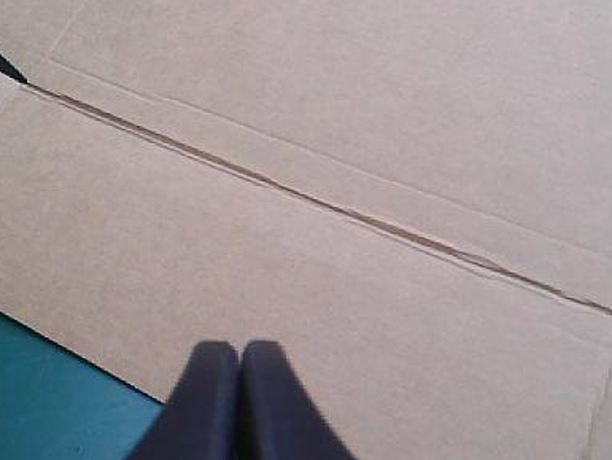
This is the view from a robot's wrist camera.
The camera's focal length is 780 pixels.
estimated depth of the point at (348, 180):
33.3 centimetres
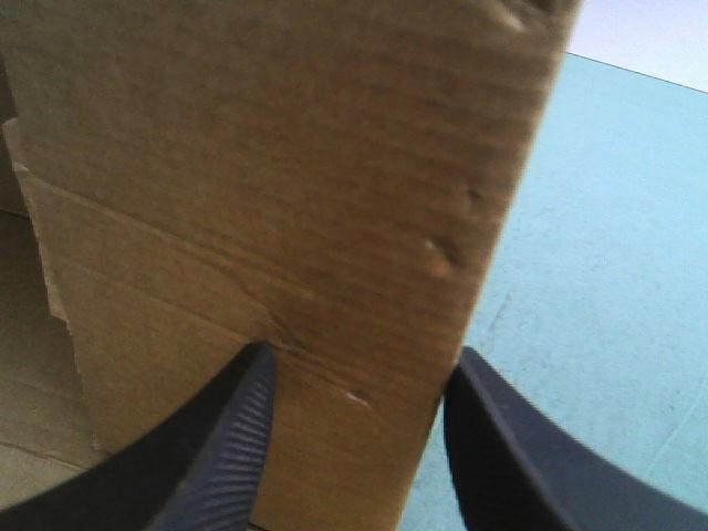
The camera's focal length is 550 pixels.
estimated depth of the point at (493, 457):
8.7 centimetres
